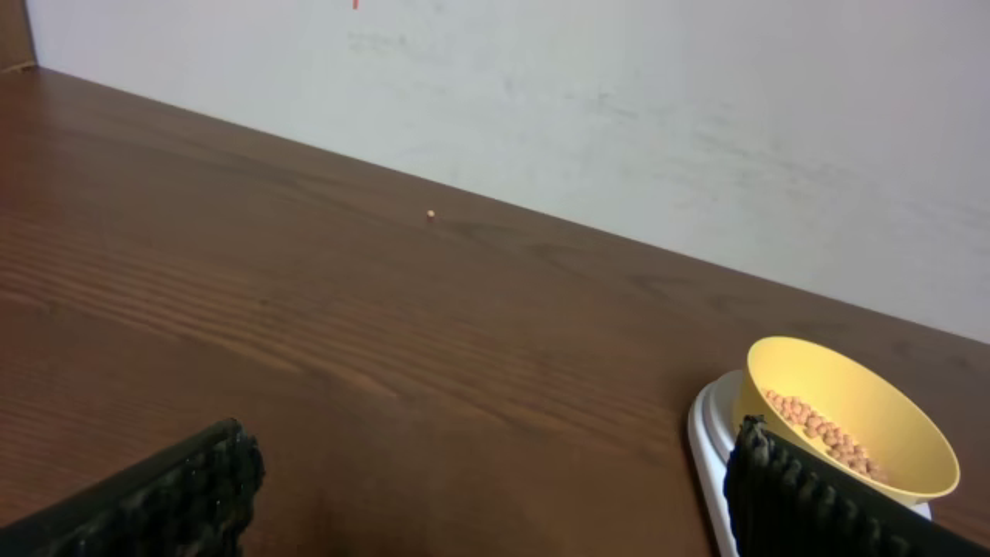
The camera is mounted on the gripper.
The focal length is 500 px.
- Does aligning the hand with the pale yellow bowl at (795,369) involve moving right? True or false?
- true
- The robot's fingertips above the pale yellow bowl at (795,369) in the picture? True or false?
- False.
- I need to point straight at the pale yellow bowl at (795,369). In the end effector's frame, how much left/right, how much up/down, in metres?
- Go 0.20m to the right and 0.14m down.
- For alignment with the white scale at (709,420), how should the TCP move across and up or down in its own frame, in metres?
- Move 0.14m to the right and 0.16m down.
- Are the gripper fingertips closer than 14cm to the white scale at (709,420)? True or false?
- false
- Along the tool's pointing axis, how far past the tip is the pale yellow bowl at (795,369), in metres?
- About 0.21m, forward only.
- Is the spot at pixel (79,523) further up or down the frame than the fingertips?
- The spot at pixel (79,523) is further down in the frame.
